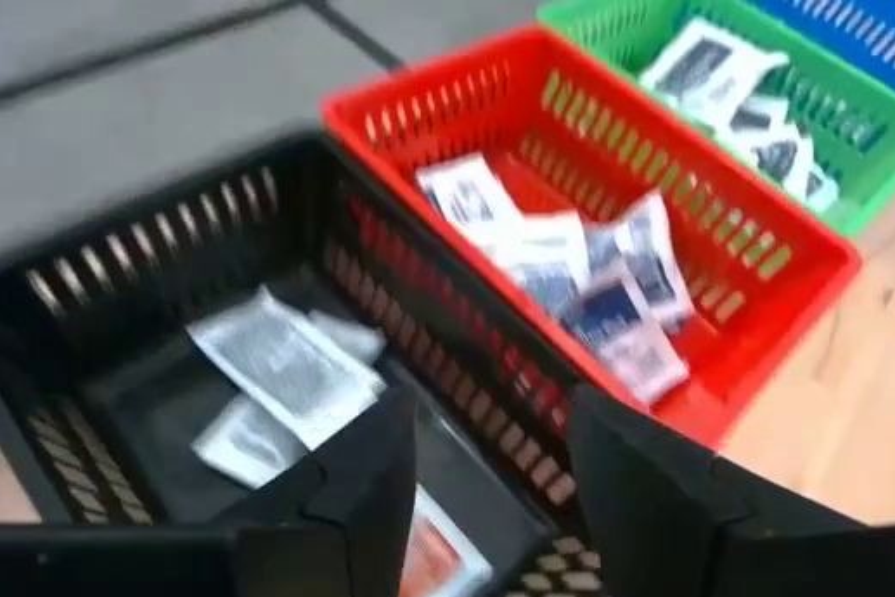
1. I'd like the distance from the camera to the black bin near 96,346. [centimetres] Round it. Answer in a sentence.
The depth is 17 cm.
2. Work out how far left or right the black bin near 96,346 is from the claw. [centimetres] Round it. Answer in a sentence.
My estimate is 11 cm to the left.
